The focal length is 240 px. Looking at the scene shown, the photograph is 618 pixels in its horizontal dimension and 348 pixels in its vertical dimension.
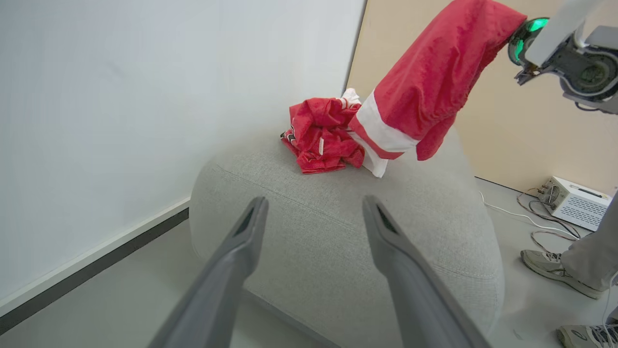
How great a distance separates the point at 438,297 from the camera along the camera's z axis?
0.06 metres

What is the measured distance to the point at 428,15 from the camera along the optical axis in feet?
3.87

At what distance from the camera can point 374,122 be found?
32.4 cm

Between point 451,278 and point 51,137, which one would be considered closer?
point 451,278

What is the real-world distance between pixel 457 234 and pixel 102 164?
0.66m

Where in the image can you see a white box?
(574, 202)

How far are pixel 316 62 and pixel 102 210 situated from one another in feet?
3.34

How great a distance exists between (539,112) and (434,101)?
58.67 inches

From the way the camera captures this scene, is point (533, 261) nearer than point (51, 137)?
No

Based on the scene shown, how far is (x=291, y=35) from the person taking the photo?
86.4 centimetres

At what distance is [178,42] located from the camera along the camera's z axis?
50.9 centimetres

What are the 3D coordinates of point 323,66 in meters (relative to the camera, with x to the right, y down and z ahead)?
(0.071, -0.607, 1.204)

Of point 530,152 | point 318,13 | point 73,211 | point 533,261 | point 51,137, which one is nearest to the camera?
point 51,137

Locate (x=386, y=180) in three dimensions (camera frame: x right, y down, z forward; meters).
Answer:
(0.135, -0.007, 0.416)

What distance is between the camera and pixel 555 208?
4.053 feet

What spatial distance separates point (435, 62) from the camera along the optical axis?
259 mm

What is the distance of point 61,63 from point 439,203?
25.78 inches

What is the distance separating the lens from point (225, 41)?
620 mm
